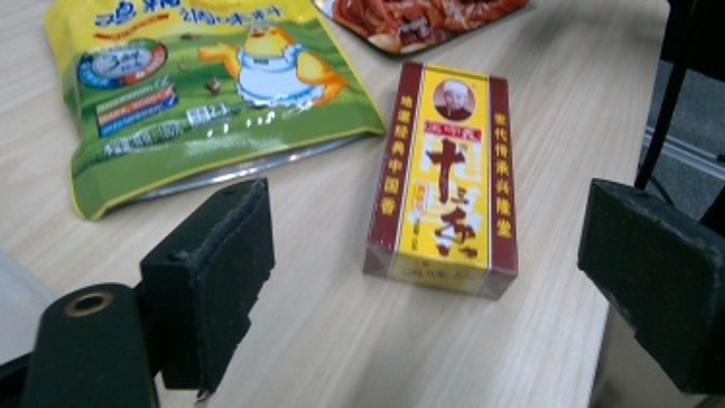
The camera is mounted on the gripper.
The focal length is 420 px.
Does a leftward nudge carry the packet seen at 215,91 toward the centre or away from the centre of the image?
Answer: away from the centre
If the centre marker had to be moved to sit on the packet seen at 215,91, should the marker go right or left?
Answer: left
